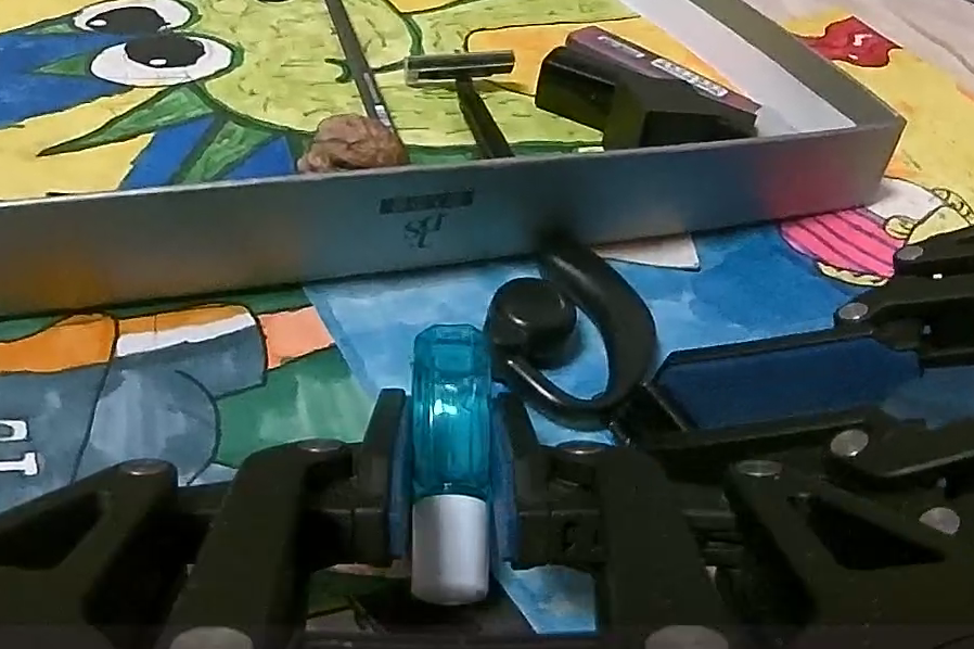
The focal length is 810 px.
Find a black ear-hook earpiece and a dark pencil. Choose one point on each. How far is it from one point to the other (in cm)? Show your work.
Black ear-hook earpiece: pixel (535, 315), depth ≈ 19.4 cm
Dark pencil: pixel (360, 70), depth ≈ 29.8 cm
Offset in the image plane ≈ 9.5 cm
Depth offset = 29.8 - 19.4 = 10.4 cm
Total distance = √(offset in the image plane² + depth offset²) = √(9.5² + 10.4²) = 14.1 cm
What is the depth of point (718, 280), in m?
0.233
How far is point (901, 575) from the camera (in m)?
0.064
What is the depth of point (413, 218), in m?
0.200
